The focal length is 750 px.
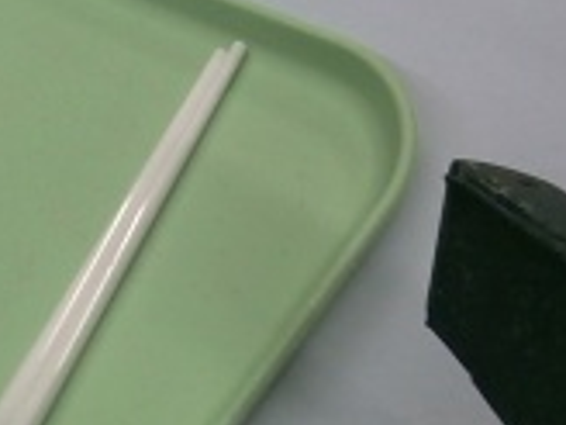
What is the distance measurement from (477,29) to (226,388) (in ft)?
0.356

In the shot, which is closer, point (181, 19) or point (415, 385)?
point (415, 385)

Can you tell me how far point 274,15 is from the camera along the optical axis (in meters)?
0.195

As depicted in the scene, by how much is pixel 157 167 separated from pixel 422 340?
76 millimetres

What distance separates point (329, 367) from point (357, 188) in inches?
1.64

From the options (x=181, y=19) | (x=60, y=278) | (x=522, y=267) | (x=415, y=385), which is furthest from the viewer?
(x=181, y=19)

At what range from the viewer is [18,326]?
0.172 meters

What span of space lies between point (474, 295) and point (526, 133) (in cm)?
9.6

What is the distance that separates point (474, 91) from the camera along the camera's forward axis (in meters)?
0.188

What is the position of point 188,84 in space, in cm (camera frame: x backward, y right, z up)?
(-20.0, -2.6, 3.4)

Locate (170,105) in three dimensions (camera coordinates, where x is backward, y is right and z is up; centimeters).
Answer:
(-19.8, -3.0, 2.8)

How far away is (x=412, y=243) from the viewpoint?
0.554 ft

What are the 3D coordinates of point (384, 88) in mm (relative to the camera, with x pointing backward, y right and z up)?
(-179, 22, 28)

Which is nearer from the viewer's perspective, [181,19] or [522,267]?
[522,267]

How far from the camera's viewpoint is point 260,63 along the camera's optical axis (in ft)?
0.651

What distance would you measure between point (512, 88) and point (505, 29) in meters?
0.018

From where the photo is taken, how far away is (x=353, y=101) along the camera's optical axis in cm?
18.6

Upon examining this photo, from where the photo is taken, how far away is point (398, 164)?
0.170 m

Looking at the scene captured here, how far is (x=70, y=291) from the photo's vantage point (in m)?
0.174

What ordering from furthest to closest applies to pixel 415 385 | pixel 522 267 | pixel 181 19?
pixel 181 19
pixel 415 385
pixel 522 267

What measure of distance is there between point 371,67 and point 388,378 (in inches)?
2.84

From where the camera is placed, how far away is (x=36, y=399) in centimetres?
16.0

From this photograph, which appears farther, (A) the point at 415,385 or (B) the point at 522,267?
(A) the point at 415,385
